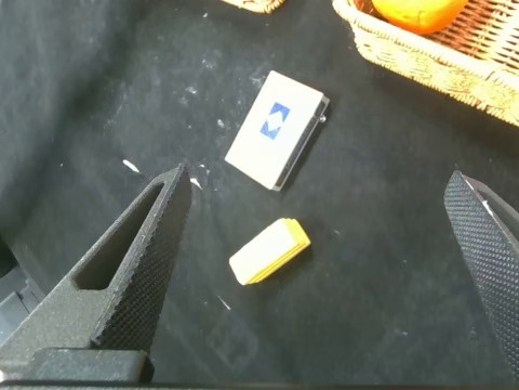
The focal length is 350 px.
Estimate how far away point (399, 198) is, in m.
0.29
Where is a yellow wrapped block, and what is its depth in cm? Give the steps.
Pixel: (269, 251)
Opposite edges: (235, 276), (301, 226)
Apparent size = √((301 − 235)² + (276 − 226)²) = 83 px
Actual size ≈ 7.2 cm
Depth = focal length × actual size ÷ apparent size = 350 × 7.2 ÷ 83 = 30.4 cm
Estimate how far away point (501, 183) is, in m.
0.26
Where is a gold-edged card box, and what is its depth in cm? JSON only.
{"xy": [277, 130], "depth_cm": 32.8}
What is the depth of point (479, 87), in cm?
23.4
